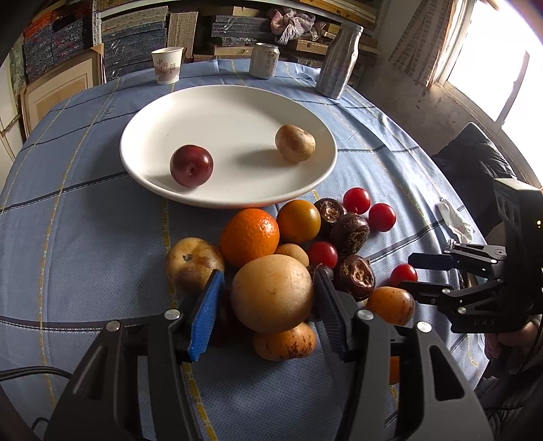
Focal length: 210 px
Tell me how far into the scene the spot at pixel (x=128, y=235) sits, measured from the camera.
159 millimeters

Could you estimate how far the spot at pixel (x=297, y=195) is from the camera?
170 millimeters

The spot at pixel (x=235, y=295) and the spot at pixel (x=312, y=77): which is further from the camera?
The spot at pixel (x=312, y=77)

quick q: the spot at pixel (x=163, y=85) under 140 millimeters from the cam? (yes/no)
No

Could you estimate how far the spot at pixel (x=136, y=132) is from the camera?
196 millimeters

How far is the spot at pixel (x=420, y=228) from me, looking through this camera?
229 millimeters

